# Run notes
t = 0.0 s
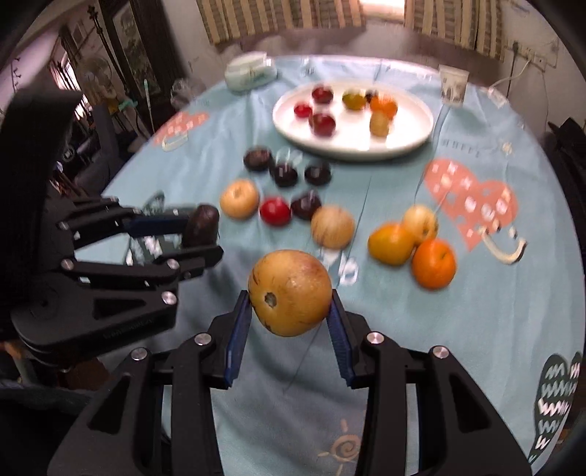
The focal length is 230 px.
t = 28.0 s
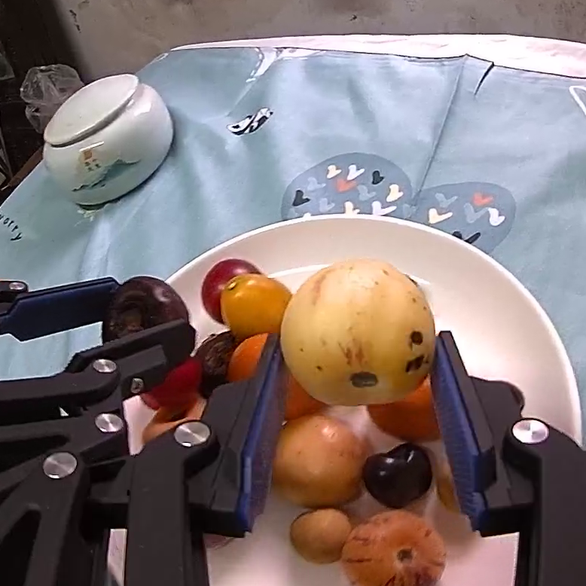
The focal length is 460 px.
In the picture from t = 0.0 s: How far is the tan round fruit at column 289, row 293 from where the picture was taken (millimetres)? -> About 98 millimetres from the camera.
